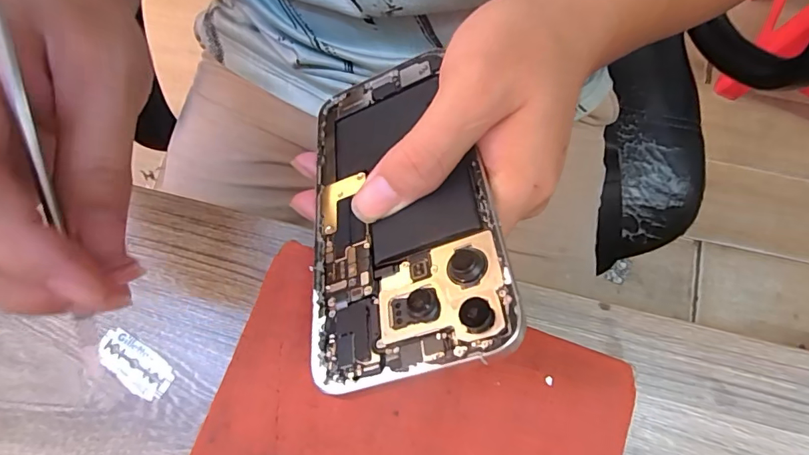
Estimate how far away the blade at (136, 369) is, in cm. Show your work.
Edge pixels: (101, 338), (166, 391)
Real size parallel to the image plane ≈ 4.2 cm
Apparent size = √((166 - 101)² + (391 - 338)²) = 84 px
Focal length ≈ 460 px
Depth = focal length × real size / apparent size = 460 × 4.2 / 84 = 23.0 cm
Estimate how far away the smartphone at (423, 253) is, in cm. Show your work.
Edge pixels: (416, 56), (416, 376)
Real size parallel to the image plane ≈ 13.5 cm
Apparent size = 376 - 56 = 320 px
Depth = focal length × real size / apparent size = 460 × 13.5 / 320 = 19.4 cm
